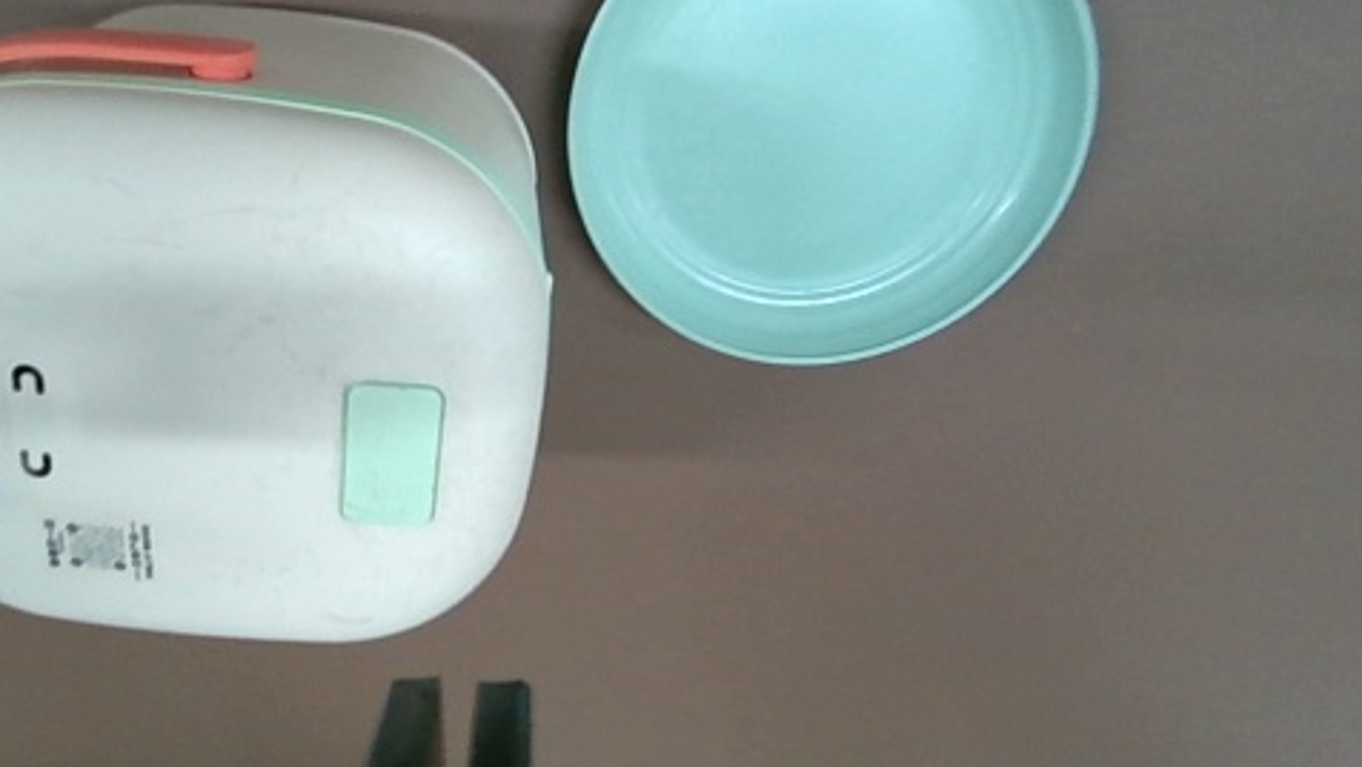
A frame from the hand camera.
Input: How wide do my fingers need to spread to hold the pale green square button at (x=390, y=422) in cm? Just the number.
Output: 2.5
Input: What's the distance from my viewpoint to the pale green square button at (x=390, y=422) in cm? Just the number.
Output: 28.7
